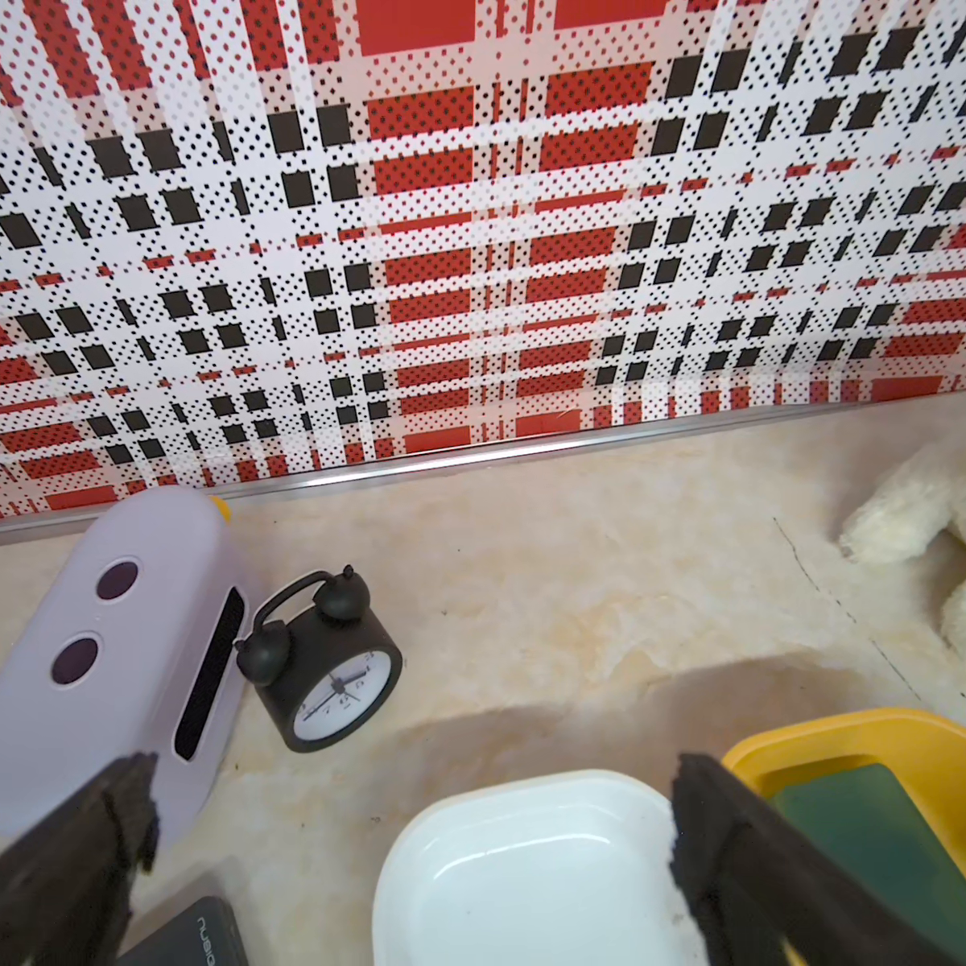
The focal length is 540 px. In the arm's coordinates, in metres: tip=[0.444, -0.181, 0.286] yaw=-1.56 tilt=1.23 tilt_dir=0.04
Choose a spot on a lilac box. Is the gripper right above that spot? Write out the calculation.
Lilac box: pixel (110, 660)
Going straight down, the gripper lands at: (441, 951)
Offset right in the image ~ -0.172 m
Offset up in the image ~ 0.107 m
Image right, in the arm's axes = (cos(yaw), sin(yaw)) = (cos(-1.56), sin(-1.56)) = (0.011, -1.000)
Image up, in the arm's axes = (-sin(yaw), cos(yaw)) = (1.000, 0.011)
Move = offset right * image right + offset up * image up = -0.172 * (0.011, -1.000) + 0.107 * (1.000, 0.011) = (0.105, 0.173) m
New position = tip + move = (0.444, -0.181) + (0.105, 0.173) = (0.549, -0.008) m
Distance to move = sqrt(0.105**2 + 0.173**2) = 0.202 m
Lined up (within 0.02 m)? 0.202 >= 0.02, so no
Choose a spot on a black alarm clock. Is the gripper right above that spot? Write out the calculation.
Black alarm clock: pixel (327, 669)
Going straight down, the gripper lands at: (441, 951)
Offset right in the image ~ -0.059 m
Offset up in the image ~ 0.112 m
Image right, in the arm's axes = (cos(yaw), sin(yaw)) = (cos(-1.56), sin(-1.56)) = (0.011, -1.000)
Image up, in the arm's axes = (-sin(yaw), cos(yaw)) = (1.000, 0.011)
Move = offset right * image right + offset up * image up = -0.059 * (0.011, -1.000) + 0.112 * (1.000, 0.011) = (0.111, 0.060) m
New position = tip + move = (0.444, -0.181) + (0.111, 0.060) = (0.555, -0.121) m
Distance to move = sqrt(0.111**2 + 0.060**2) = 0.126 m
Lined up (within 0.02 m)? 0.126 >= 0.02, so no
